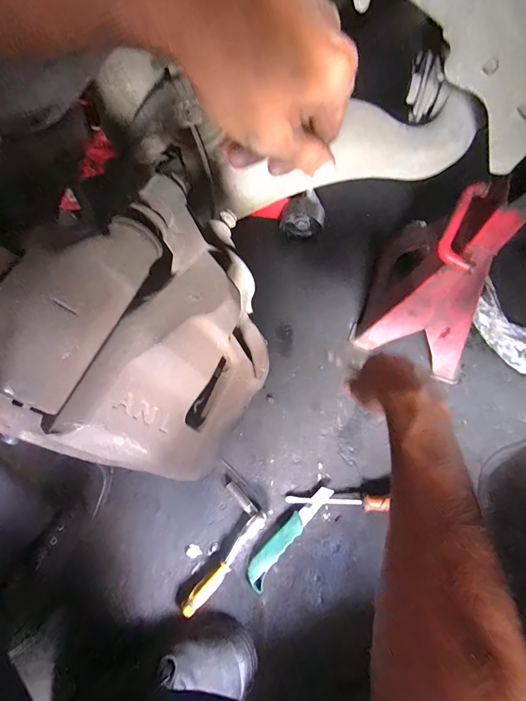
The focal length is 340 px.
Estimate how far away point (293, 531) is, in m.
0.529
